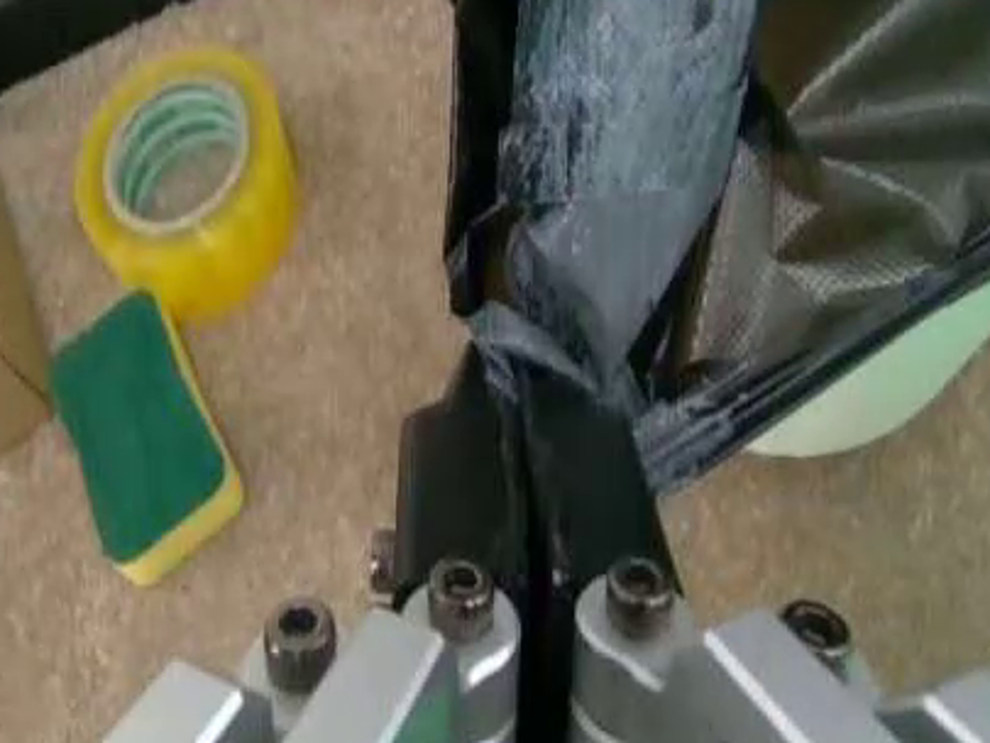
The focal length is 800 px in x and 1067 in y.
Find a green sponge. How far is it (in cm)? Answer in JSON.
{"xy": [160, 475], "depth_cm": 40.1}
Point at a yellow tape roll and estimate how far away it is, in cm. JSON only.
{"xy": [199, 98], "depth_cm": 46.9}
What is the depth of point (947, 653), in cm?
34.3
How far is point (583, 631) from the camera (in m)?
0.090
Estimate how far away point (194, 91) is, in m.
0.468
